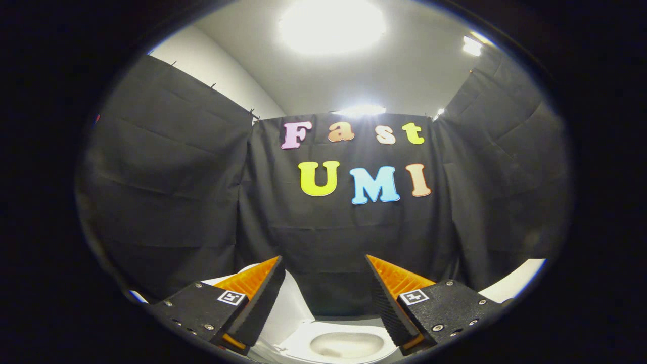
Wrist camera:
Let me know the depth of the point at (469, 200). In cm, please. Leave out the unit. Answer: 79.5
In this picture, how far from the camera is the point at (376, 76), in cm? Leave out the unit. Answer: 190.4
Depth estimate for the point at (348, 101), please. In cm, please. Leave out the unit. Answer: 257.0
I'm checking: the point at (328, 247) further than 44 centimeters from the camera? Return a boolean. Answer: true
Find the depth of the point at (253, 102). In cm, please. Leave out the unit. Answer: 209.4
